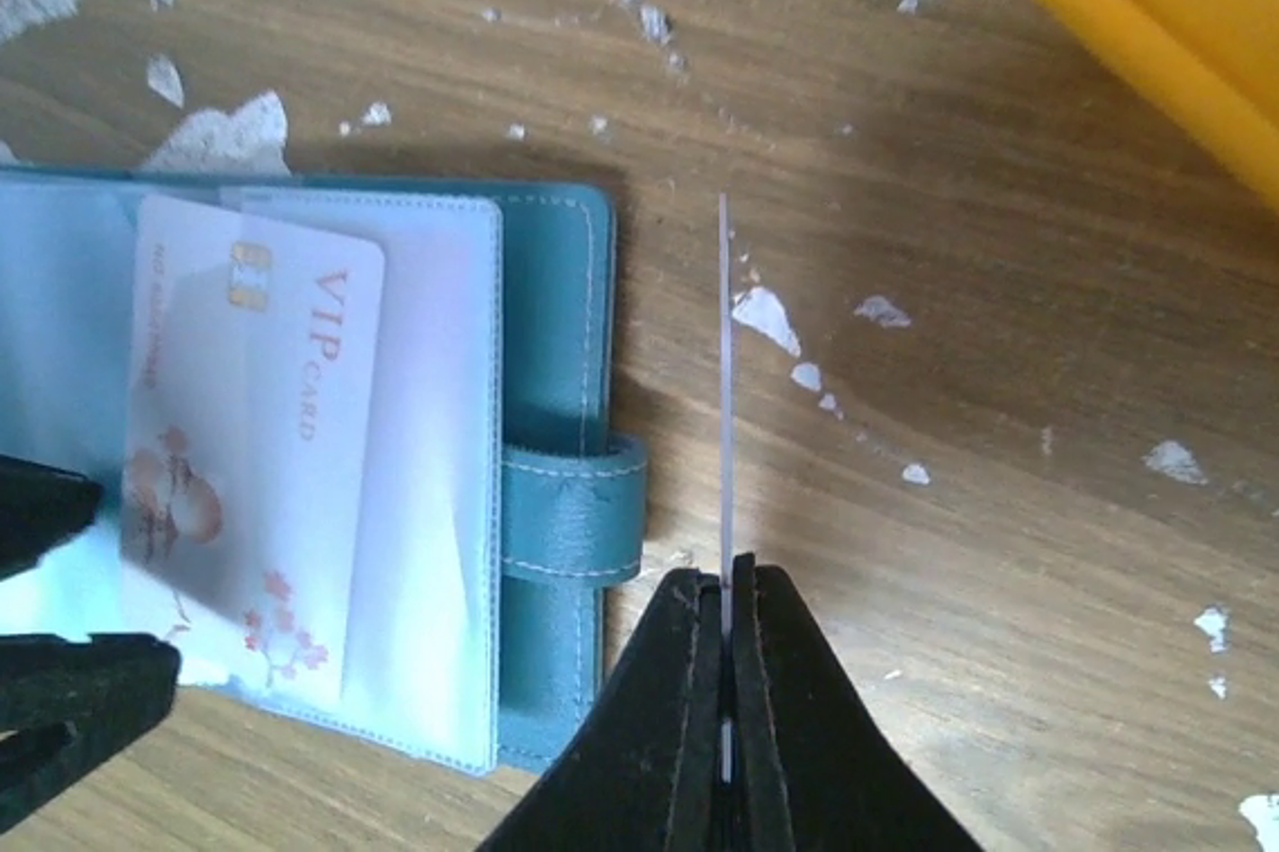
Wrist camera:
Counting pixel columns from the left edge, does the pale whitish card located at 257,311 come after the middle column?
No
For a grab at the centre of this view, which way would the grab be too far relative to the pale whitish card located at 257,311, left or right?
Right
